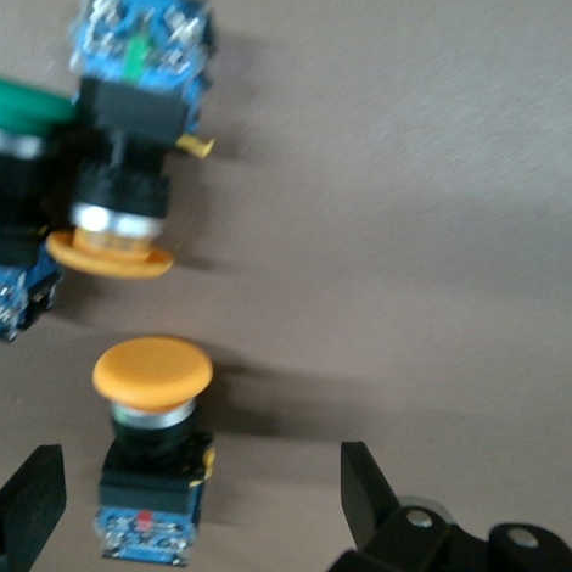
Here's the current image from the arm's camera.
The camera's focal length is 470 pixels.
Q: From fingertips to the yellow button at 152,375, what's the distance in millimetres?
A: 35 millimetres.
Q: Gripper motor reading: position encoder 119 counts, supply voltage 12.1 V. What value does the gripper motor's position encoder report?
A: 119 counts.
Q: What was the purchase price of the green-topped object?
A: The photo cannot show its price.
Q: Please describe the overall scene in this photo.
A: Several push-button assemblies with attached blue circuit boards lie on a plain greyish-brown surface. Two of them have yellow-orange caps, and one at the left edge has a green cap. Black gripper jaws are visible at the bottom of the view, and much of the right side of the surface is empty.
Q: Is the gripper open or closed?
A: The gripper is open.
